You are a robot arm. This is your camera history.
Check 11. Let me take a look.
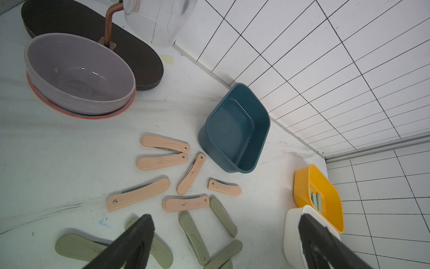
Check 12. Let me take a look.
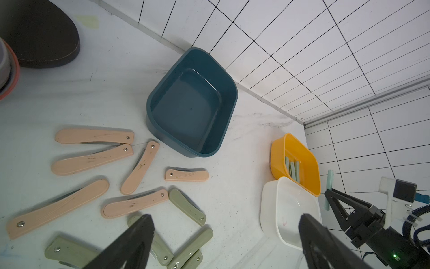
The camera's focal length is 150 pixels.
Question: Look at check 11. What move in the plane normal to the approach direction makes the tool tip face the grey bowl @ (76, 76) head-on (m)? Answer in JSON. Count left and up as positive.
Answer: {"left_m": 0.228, "up_m": 0.058}

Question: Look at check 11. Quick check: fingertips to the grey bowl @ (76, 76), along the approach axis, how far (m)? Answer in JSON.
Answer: {"answer_m": 0.186}

